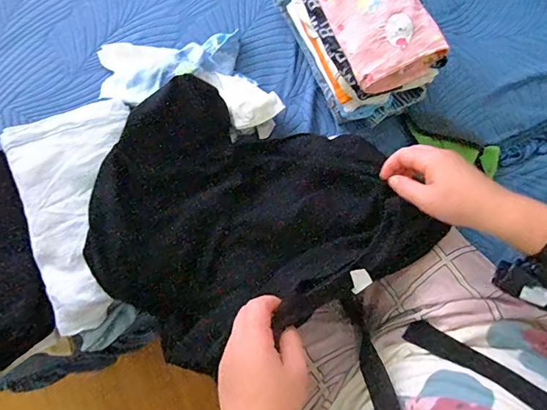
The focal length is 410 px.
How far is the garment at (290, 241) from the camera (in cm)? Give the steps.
Edges: (145, 99), (326, 305)
Physical span: about 37.8 cm
Span in pixels = sqrt((326 - 145)^2 + (305 - 99)^2) = 274 px
Depth = focal length * physical span / span in pixels = 410 * 37.8 / 274 = 56.6 cm
